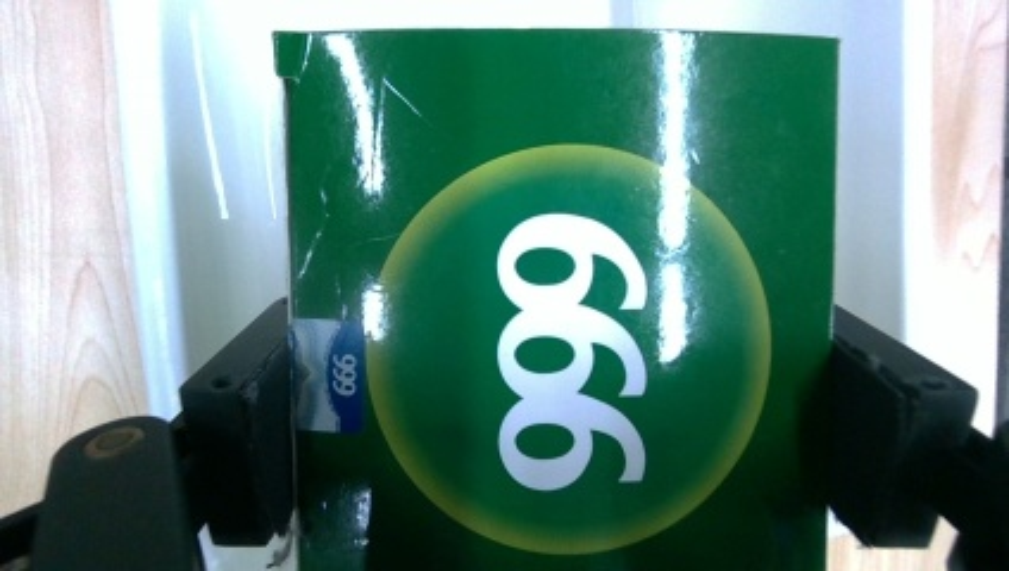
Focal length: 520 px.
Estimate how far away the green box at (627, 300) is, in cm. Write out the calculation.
True size ≈ 7.6 cm
Endpoints: (293, 300), (829, 300)
Size in pixels = 829 − 293 = 536 px
Depth = focal length × true size / size in pixels = 520 × 7.6 / 536 = 7.4 cm
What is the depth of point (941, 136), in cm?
28.8
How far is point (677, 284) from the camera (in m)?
0.07
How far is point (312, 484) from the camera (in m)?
0.07
